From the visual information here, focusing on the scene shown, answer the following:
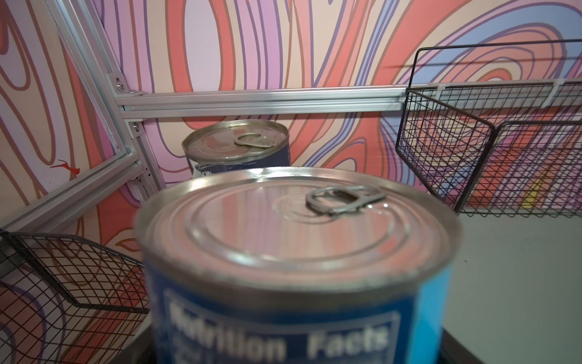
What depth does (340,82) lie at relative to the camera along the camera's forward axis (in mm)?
323

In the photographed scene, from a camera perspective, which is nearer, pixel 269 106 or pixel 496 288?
pixel 496 288

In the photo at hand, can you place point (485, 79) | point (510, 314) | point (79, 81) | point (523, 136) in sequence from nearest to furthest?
point (510, 314) < point (79, 81) < point (485, 79) < point (523, 136)

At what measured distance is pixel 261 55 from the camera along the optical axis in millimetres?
307

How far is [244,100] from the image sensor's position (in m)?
0.305

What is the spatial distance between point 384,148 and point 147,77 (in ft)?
1.354

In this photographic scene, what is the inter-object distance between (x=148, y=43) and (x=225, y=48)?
114 mm

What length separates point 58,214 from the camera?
0.243m

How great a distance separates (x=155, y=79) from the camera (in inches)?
12.68

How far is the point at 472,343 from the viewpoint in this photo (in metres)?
0.133

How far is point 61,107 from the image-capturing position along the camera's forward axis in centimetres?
26.3

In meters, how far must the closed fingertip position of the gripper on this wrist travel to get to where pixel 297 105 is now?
0.263

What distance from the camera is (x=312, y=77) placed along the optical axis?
320 millimetres

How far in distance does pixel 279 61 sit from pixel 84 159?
31.2 cm

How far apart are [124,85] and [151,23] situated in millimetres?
97

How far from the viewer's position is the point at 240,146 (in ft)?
0.446

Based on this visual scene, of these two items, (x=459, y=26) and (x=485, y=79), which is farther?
(x=485, y=79)

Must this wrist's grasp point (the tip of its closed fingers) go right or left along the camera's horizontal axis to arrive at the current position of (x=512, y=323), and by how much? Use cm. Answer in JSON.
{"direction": "right", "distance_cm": 15.2}

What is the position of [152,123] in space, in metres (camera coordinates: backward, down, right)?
(-0.355, -0.089, -0.245)

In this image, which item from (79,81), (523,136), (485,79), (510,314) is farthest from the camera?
(523,136)

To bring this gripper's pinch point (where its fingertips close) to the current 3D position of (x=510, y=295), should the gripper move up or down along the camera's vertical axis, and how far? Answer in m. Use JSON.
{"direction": "down", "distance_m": 0.033}

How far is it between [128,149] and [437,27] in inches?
19.98

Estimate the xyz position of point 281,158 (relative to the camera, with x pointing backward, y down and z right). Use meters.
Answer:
(-0.140, -0.013, -0.008)

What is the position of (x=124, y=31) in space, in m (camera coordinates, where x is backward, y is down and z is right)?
(-0.293, -0.197, -0.243)

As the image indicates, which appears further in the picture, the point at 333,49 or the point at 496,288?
the point at 333,49

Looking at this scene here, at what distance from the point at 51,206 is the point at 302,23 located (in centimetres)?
37.9

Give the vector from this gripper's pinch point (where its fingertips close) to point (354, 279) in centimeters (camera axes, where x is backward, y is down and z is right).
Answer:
(5.3, -3.2, 1.3)
